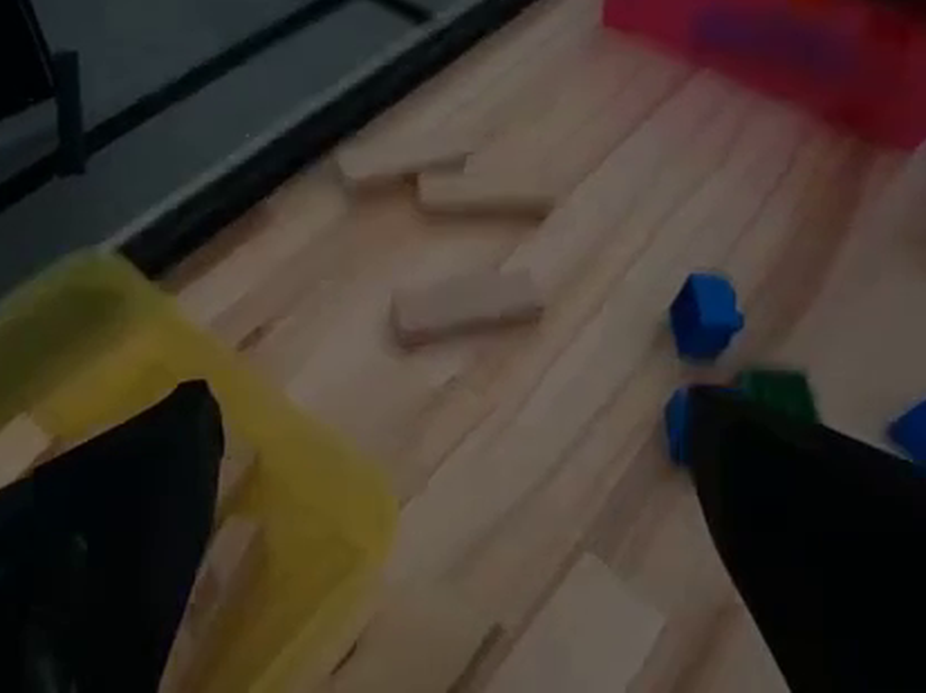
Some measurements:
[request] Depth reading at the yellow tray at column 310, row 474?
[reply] About 0.308 m
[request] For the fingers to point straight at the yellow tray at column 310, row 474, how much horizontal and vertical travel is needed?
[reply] 0.048 m to the left and 0.120 m down
